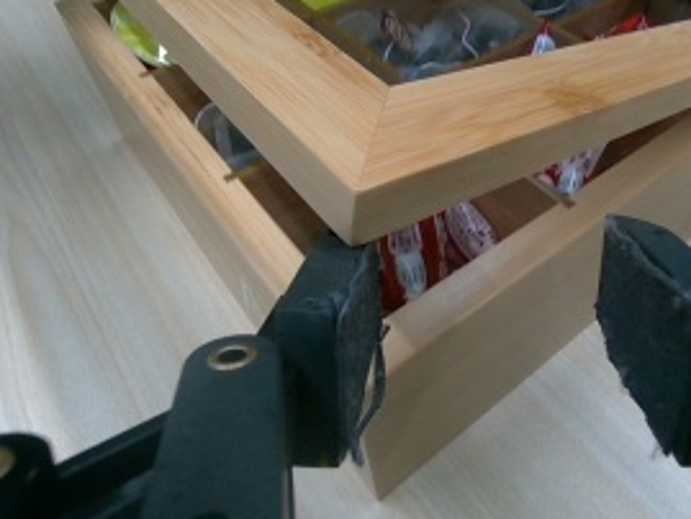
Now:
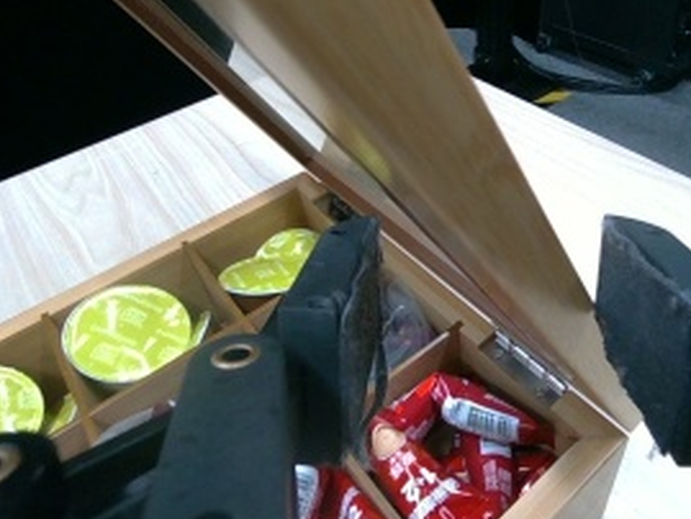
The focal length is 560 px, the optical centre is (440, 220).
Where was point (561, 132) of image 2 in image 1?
out of view
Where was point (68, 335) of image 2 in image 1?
out of view
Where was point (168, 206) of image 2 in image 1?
out of view
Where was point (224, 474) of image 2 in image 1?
on the gripper
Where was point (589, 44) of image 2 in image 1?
out of view
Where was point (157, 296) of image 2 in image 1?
out of view
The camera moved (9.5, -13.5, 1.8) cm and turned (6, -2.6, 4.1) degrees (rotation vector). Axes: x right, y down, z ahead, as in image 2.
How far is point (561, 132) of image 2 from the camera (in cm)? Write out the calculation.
In image 1: out of view, so can't triangulate
Estimated depth: about 48.2 cm
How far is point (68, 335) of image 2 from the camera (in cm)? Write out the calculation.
In image 1: out of view, so can't triangulate
Estimated depth: about 25.2 cm
